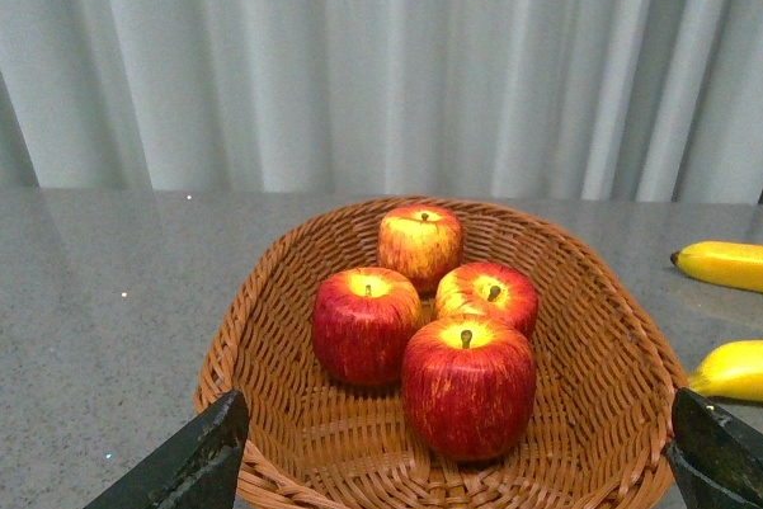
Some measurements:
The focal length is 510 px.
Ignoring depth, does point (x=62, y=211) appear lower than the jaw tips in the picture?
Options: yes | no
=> no
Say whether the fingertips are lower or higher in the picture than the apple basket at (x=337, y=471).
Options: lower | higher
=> higher
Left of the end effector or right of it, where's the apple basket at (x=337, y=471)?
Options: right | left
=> left
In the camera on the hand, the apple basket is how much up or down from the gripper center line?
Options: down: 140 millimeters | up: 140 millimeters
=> down: 140 millimeters
